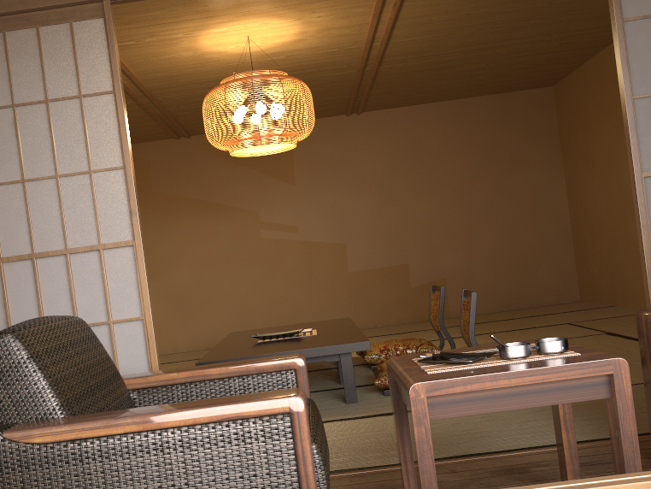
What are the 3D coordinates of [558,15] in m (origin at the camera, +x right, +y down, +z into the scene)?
(1.81, -1.78, 6.11)

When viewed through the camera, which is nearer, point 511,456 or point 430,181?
point 511,456

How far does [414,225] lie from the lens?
889 centimetres

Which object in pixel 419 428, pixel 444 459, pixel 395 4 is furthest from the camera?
pixel 395 4

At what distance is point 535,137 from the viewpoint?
29.4 ft

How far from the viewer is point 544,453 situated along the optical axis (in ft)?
9.47

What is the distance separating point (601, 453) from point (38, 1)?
2.71m

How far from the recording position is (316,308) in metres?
8.84

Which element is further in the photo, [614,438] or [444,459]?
[444,459]

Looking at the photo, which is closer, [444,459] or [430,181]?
[444,459]

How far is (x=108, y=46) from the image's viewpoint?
2.93 meters

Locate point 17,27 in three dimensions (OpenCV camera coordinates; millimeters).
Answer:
(-1197, -842, 2922)

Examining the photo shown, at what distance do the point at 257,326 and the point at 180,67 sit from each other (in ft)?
12.2

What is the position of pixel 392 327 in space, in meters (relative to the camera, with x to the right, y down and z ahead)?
(0.76, 0.94, 8.58)

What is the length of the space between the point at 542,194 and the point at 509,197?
37 centimetres

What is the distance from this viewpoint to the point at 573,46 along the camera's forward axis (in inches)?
283

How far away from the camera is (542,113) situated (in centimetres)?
896

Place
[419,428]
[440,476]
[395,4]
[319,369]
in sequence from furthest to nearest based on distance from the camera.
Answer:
[319,369] → [395,4] → [440,476] → [419,428]

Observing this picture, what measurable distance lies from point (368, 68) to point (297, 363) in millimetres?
4862

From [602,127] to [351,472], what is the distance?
583 centimetres

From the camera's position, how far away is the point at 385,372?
4.48m

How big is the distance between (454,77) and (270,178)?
2.40 meters

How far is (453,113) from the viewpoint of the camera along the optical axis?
8935mm
